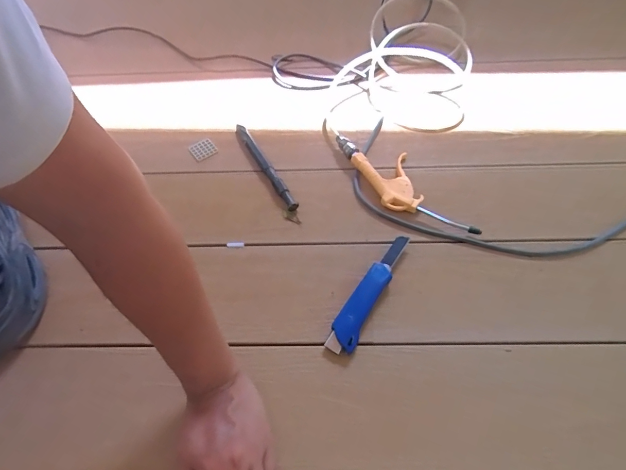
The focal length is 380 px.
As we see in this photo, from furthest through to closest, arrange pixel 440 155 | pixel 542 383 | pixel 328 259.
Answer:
1. pixel 440 155
2. pixel 328 259
3. pixel 542 383

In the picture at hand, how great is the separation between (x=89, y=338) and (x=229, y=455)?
0.261 meters

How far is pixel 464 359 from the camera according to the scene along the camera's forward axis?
46.9 cm

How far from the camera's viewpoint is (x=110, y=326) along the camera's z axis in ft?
1.672

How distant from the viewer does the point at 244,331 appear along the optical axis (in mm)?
497

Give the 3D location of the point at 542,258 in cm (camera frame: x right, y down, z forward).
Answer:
(32.5, 3.3, 54.1)

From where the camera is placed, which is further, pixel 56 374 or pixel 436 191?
pixel 436 191

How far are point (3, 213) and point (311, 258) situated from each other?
0.464 meters

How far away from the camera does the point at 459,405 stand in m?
0.442

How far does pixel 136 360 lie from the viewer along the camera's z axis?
478 mm

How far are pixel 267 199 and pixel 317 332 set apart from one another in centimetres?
24.0

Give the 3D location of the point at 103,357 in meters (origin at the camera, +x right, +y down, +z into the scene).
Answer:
(-0.268, 0.157, 0.487)

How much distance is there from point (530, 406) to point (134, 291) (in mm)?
440

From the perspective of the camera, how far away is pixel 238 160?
0.672 metres

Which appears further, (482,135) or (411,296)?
(482,135)

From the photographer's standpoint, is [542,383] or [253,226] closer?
[542,383]

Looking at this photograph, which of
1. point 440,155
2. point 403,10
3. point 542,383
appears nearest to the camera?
point 542,383

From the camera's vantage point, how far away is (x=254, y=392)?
43.4cm

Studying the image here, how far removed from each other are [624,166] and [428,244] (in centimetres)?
38.4

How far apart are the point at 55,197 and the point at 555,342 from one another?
21.51 inches

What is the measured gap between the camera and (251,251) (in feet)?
1.862

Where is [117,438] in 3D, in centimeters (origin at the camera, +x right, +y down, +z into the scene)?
(-22.4, 23.3, 43.8)

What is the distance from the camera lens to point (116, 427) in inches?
17.46
